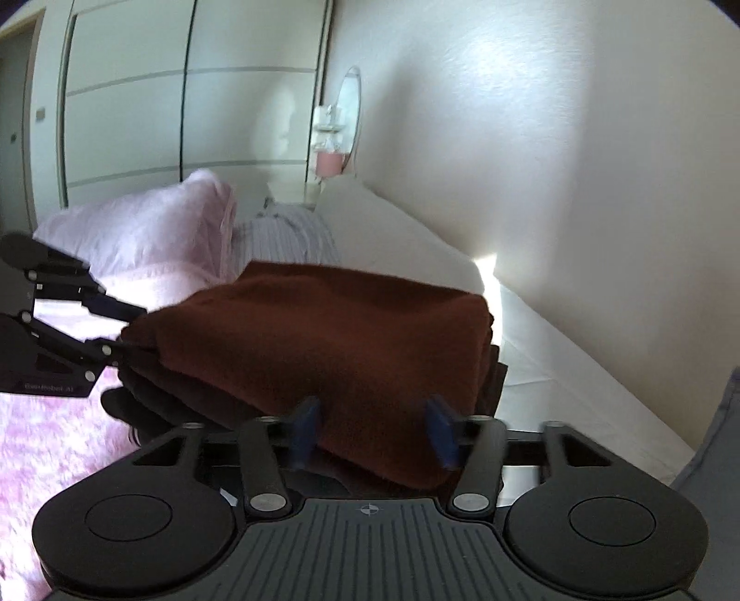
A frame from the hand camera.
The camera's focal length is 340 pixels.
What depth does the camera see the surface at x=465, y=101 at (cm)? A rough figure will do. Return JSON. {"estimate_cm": 79}
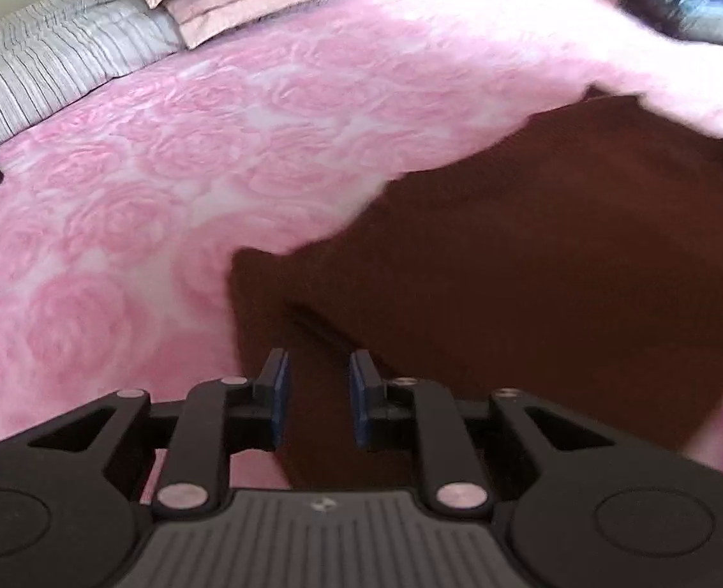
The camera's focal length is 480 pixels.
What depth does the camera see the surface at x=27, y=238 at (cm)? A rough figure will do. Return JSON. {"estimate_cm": 37}
